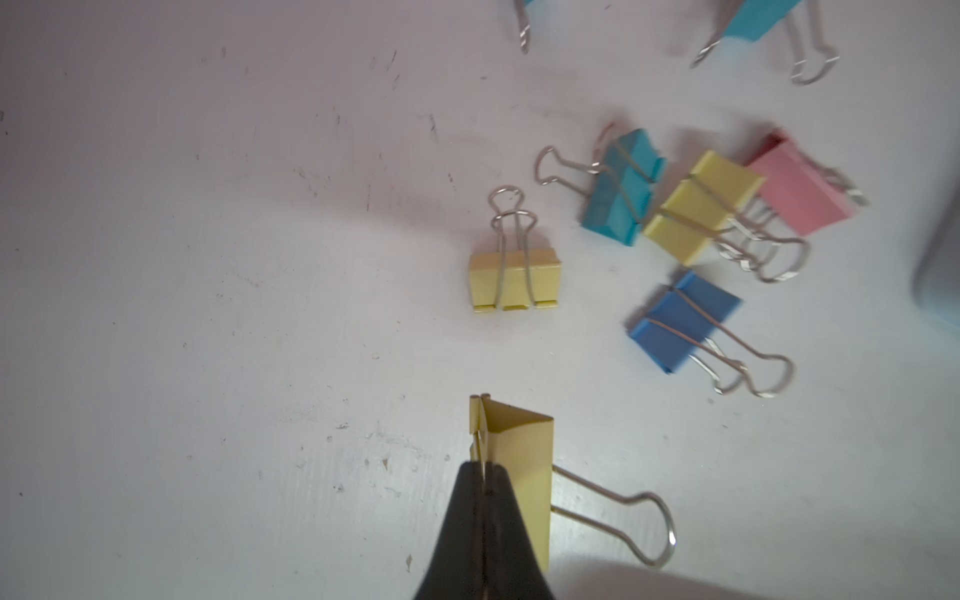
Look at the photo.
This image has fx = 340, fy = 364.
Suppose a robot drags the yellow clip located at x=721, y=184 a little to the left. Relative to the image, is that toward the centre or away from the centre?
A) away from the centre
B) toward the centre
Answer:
B)
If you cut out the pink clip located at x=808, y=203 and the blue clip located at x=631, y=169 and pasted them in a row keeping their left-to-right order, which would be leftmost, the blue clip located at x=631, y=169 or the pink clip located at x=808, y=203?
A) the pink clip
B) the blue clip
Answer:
B)
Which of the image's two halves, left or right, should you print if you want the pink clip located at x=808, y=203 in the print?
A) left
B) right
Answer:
B)
